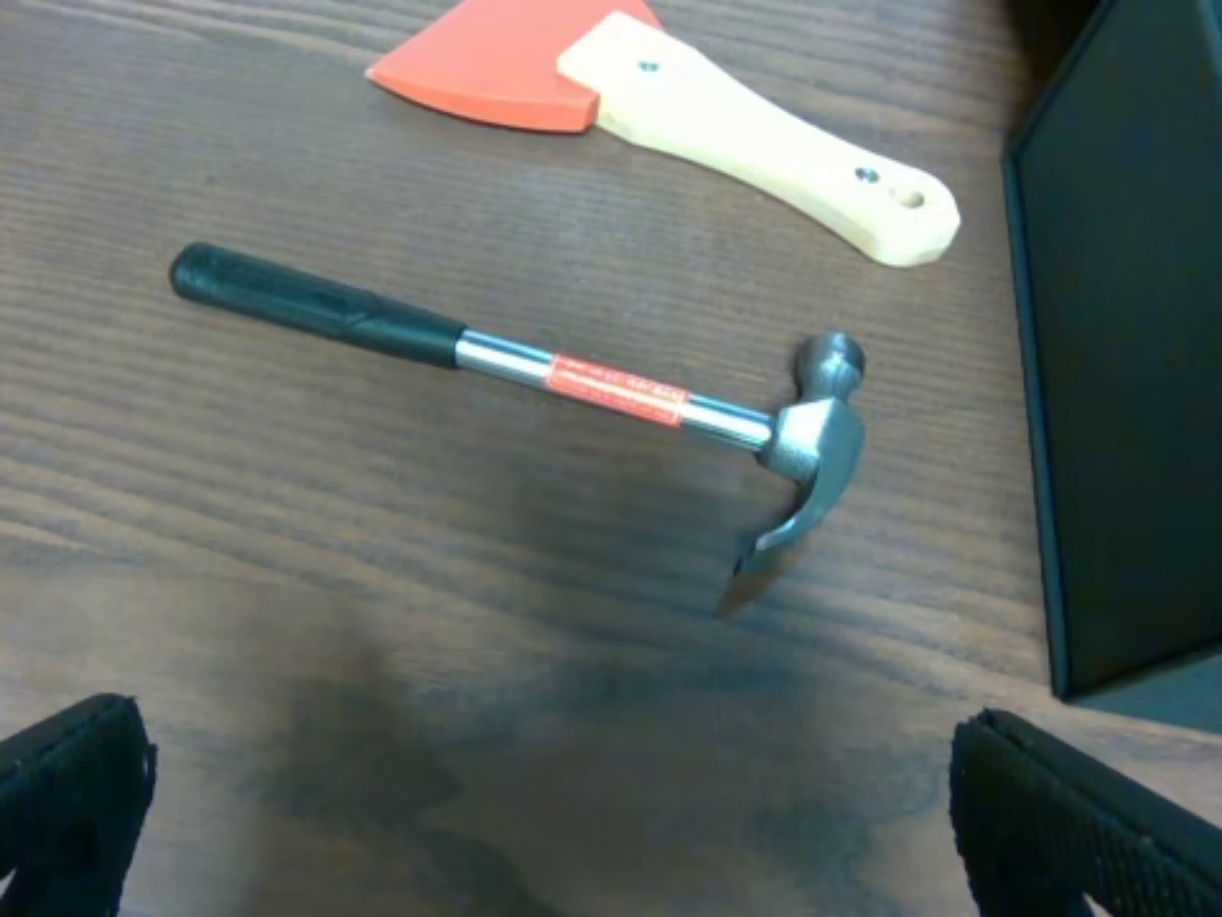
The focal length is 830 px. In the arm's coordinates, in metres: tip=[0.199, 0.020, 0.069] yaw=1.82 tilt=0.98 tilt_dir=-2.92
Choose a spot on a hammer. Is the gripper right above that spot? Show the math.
Hammer: pixel (808, 441)
Going straight down, the gripper lands at: (535, 828)
Error right in the picture ~ 0.062 m
Error up in the picture ~ 0.083 m
Picture right, in the arm's axes = (cos(yaw), sin(yaw)) = (cos(1.82), sin(1.82)) = (-0.247, 0.969)
Picture up, in the arm's axes = (-sin(yaw), cos(yaw)) = (-0.969, -0.247)
Move = error right * picture right + error up * picture up = 0.062 * (-0.247, 0.969) + 0.083 * (-0.969, -0.247) = (-0.096, 0.040) m
New position = tip + move = (0.199, 0.020) + (-0.096, 0.040) = (0.103, 0.060) m
Length of the move = sqrt((-0.096)**2 + 0.040**2) = 0.104 m
Lined up (within 0.02 m)? 0.104 >= 0.02, so no
